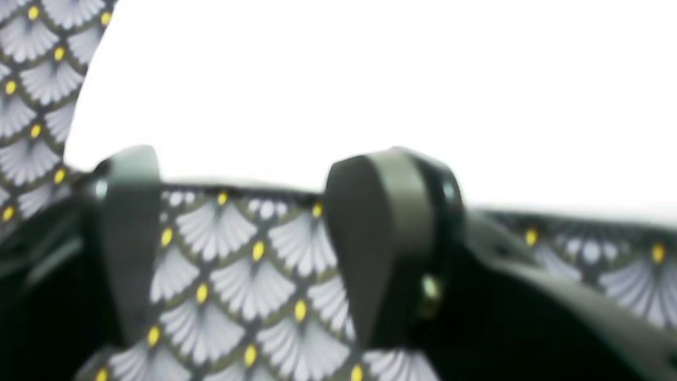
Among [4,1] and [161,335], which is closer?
[161,335]

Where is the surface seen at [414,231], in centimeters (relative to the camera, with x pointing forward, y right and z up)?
(8.4, 1.2, -0.7)

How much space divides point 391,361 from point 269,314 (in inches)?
1.90

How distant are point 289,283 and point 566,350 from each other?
0.432 ft

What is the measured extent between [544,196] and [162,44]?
0.565 feet

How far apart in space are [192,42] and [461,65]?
117 mm

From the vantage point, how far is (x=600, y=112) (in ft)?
0.655

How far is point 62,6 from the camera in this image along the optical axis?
8.85 inches

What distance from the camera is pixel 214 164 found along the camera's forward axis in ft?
0.662

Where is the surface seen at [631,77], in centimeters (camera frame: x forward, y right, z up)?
(20.3, 10.7, 4.2)

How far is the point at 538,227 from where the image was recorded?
0.630ft

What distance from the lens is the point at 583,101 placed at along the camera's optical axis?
20.1 cm

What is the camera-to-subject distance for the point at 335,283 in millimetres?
188

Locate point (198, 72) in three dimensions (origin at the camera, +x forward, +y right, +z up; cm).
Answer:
(21.4, -6.4, 5.3)

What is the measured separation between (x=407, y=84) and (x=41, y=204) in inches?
6.56

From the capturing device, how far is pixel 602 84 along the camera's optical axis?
0.203 metres

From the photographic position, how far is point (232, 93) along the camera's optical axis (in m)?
0.211

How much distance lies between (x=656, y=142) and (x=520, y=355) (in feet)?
0.508

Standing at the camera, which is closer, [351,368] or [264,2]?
[351,368]

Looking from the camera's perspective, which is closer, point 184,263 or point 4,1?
point 184,263

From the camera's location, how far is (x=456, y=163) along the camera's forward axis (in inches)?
7.77
